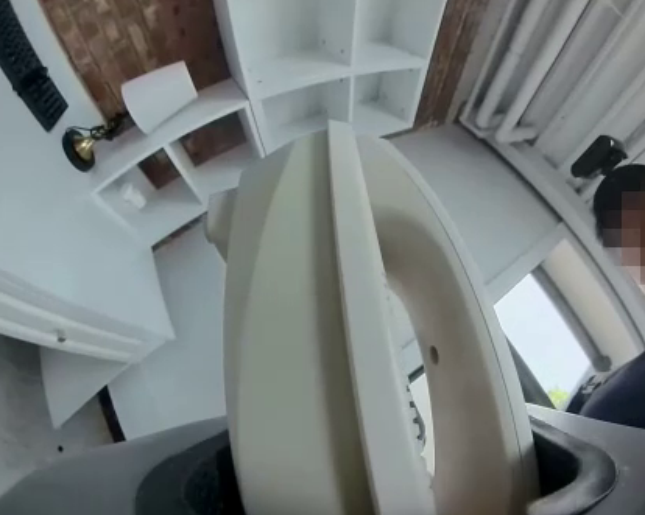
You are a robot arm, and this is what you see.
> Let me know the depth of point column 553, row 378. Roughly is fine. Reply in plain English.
Looking through the camera, point column 553, row 378 is about 93 cm away.
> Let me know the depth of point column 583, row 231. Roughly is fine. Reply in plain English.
Looking through the camera, point column 583, row 231 is about 94 cm away.
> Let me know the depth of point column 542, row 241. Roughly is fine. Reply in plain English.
Looking through the camera, point column 542, row 241 is about 103 cm away.
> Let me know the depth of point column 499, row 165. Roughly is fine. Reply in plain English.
Looking through the camera, point column 499, row 165 is about 132 cm away.
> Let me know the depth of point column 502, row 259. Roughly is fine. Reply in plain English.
Looking through the camera, point column 502, row 259 is about 102 cm away.
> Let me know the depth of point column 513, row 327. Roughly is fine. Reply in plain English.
Looking through the camera, point column 513, row 327 is about 112 cm away.
